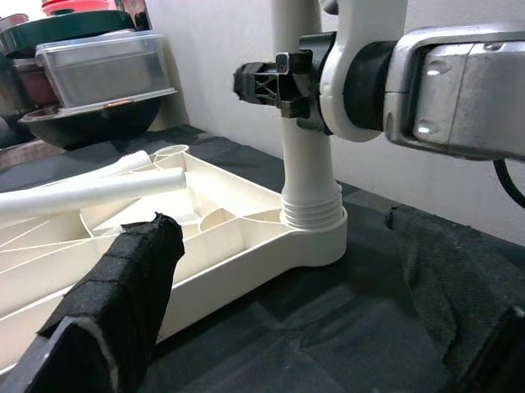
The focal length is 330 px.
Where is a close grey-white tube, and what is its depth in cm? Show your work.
Location: (53, 200)
Edges: (90, 182), (93, 205)
Span in the image = √((93 − 90)² + (205 − 182)²) = 23 px
Physical span ≈ 2.5 cm
Distance from the camera = focal length × physical span / span in the image = 330 × 2.5 / 23 = 35.9 cm
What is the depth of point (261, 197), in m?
0.343
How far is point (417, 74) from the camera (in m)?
0.132
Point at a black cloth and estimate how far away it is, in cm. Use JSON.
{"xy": [334, 327], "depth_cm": 23.4}
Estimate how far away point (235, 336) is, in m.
0.237
